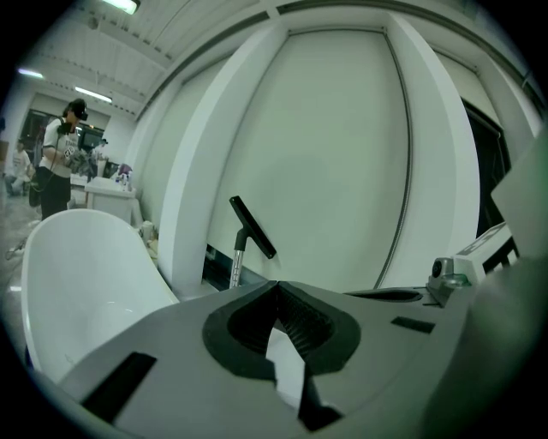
### Give me the range from the camera to the nozzle at 252,226.
It's roughly 18.0 inches from the lens.

### Give me the range from the camera to the wand at 237,261.
It's roughly 16.2 inches from the lens.

### Give me the range from the camera to point 285,105.
It's roughly 20.1 inches from the lens.

